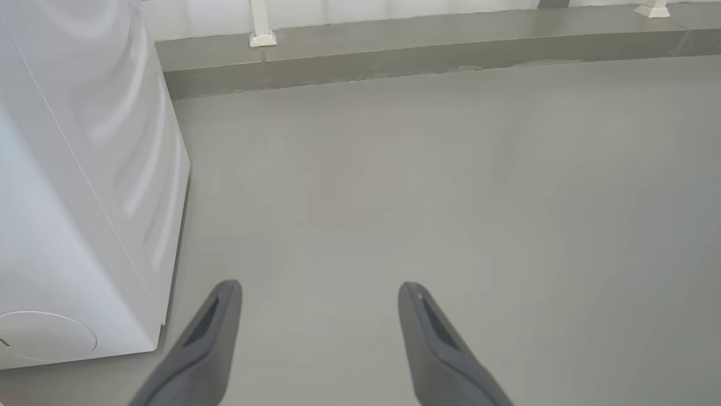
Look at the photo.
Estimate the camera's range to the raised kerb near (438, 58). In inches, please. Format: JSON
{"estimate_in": 45.2}
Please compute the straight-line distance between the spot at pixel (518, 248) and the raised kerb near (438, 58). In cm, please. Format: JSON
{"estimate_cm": 66.5}
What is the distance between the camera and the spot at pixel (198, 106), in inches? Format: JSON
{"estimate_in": 40.3}
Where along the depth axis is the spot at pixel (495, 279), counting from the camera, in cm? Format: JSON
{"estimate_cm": 60.2}
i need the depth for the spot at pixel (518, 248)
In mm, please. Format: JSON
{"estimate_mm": 656}
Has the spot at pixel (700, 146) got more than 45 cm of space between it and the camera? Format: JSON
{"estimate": true}
